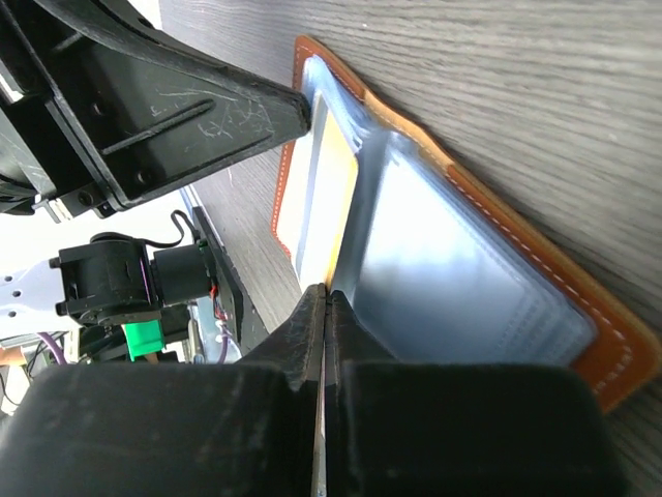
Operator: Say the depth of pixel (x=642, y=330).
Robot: Roughly 6.9 centimetres from the viewpoint.
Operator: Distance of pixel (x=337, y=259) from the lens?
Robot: Its depth is about 14.5 centimetres.
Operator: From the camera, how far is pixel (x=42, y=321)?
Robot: 37.0 centimetres from the camera.
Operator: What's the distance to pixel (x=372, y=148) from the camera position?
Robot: Its depth is about 12.0 centimetres.
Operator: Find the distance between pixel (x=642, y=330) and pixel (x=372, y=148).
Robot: It comes to 7.9 centimetres.
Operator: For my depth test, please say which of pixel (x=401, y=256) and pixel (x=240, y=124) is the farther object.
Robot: My answer is pixel (x=240, y=124).
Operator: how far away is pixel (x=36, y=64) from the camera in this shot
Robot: It's 14.2 centimetres away.
